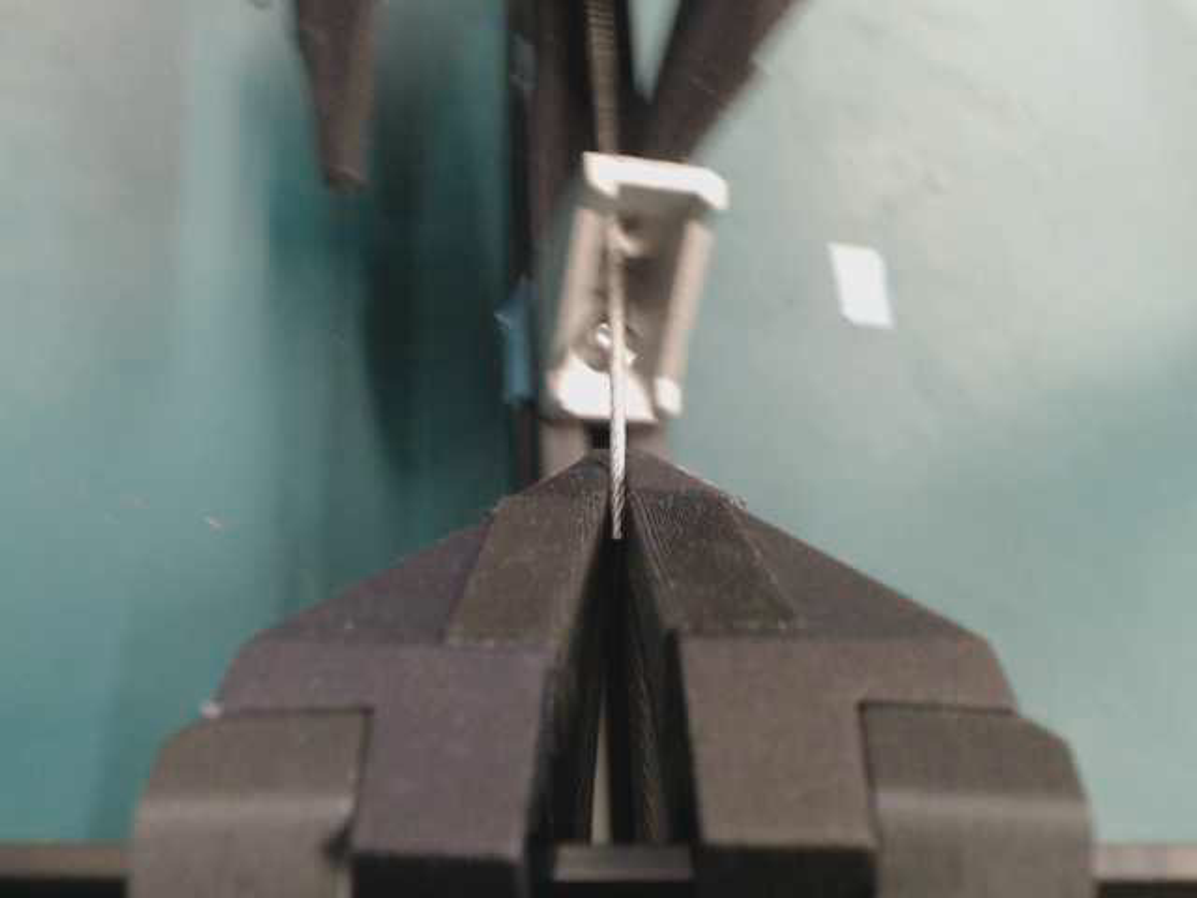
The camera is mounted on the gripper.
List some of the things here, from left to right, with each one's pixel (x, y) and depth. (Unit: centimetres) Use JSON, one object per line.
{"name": "silver metal clip", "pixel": [659, 212], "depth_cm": 16.4}
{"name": "white paper piece", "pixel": [859, 272], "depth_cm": 24.5}

